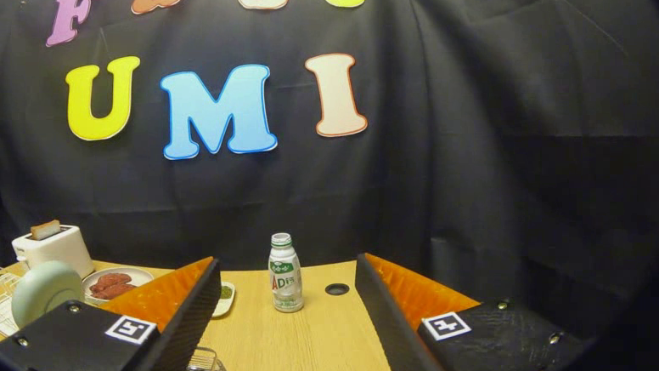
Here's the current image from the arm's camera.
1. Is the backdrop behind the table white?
No, the backdrop is black.
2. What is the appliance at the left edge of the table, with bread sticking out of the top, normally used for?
It is a toaster, normally used for toasting slices of bread.
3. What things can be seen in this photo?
Gripper jaws, a bottle, a toaster, a plate of food, a small dish, a pale green rounded object, colourful letters, a dark cloth and a wooden table.
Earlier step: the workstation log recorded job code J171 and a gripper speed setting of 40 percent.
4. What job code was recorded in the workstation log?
The job code recorded was J171.
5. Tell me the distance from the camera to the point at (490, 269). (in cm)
68.1 cm
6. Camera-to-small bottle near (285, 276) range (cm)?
48.1 cm
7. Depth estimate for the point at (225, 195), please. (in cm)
77.3 cm
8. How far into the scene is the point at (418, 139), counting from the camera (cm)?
84.3 cm
